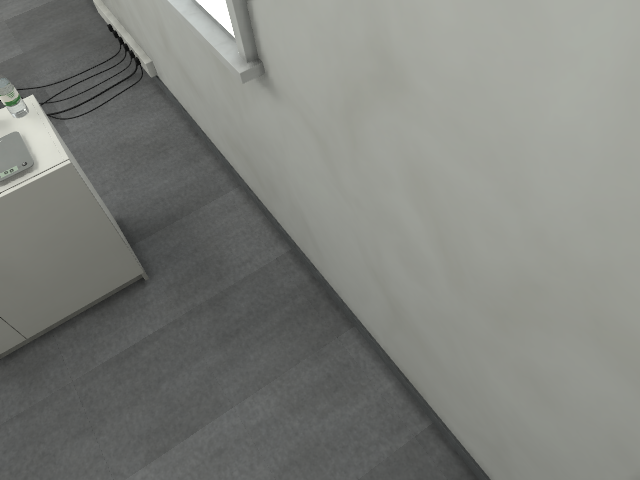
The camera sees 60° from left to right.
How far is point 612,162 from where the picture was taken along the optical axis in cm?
72.5

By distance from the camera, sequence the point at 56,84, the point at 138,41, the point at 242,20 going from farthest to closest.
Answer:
the point at 56,84 > the point at 138,41 > the point at 242,20

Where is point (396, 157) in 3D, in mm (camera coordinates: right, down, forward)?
(170, -183, 1238)

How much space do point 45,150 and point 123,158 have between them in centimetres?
110.7

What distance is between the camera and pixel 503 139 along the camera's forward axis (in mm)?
889

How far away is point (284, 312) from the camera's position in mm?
2406

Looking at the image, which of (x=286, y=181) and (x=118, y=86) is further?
(x=118, y=86)

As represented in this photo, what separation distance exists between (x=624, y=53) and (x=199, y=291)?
2128mm

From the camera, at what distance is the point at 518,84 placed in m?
0.797

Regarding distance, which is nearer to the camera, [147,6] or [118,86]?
[147,6]

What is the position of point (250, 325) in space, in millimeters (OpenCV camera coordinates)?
(-298, 366, 2386)

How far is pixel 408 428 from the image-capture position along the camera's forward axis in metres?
2.071

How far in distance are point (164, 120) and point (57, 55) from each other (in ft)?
3.647

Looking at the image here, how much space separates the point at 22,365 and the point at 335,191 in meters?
1.637

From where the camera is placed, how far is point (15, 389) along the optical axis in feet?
7.614

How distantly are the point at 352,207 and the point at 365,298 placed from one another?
0.494 meters

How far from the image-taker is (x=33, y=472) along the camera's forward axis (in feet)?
6.935

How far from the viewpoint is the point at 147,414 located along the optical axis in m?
2.202

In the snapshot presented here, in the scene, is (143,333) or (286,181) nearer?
(286,181)

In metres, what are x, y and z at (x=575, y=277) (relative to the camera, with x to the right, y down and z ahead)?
(0.420, 0.062, 0.915)

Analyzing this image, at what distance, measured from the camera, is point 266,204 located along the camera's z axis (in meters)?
2.619

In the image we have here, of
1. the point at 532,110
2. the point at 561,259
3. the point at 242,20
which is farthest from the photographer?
the point at 242,20

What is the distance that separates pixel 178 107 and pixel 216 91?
995mm
